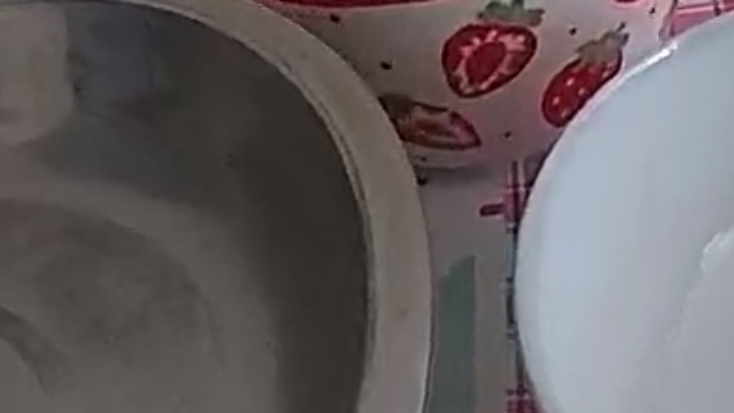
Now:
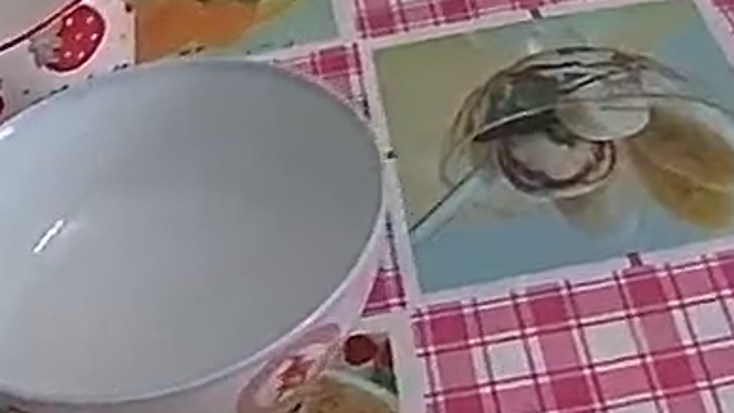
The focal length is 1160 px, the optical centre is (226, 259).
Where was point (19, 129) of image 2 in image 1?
[651, 95]
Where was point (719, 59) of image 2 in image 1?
out of view
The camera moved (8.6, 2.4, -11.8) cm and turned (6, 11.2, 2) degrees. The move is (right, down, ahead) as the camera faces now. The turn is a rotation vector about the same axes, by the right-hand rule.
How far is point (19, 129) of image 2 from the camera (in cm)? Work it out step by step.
Match in image 1: (651, 95)
Lens distortion: too large to triangulate
Depth by eye ≈ 30.3 cm
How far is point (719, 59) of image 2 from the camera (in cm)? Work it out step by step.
Match in image 1: out of view, so can't triangulate
Depth by eye ≈ 34.6 cm
